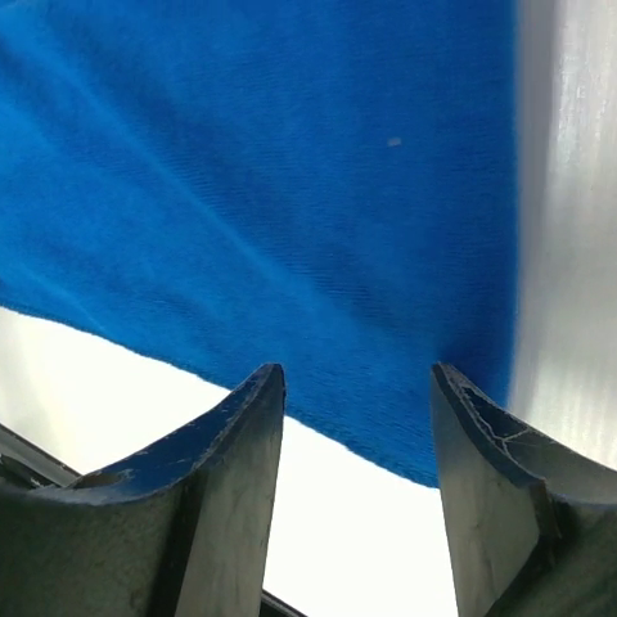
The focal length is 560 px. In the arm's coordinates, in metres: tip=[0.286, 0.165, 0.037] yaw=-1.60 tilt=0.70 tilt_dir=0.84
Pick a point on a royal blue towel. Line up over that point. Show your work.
Royal blue towel: at (210, 172)
Spot straight below the gripper: (402, 332)
Gap right in the picture ≈ -0.071 m
Gap up in the picture ≈ 0.041 m
Picture right, in the arm's axes = (cos(yaw), sin(yaw)) = (cos(-1.60), sin(-1.60)) = (-0.029, -1.000)
Picture up, in the arm's axes = (-sin(yaw), cos(yaw)) = (1.000, -0.029)
Move = gap right · picture right + gap up · picture up = -0.071 · (-0.029, -1.000) + 0.041 · (1.000, -0.029) = (0.043, 0.070) m
New position = tip + move = (0.286, 0.165) + (0.043, 0.070) = (0.329, 0.235) m
Distance to move = √(0.043² + 0.070²) = 0.082 m
Lined up to begin with (within 0.02 m)? 0.082 ≥ 0.02, so no
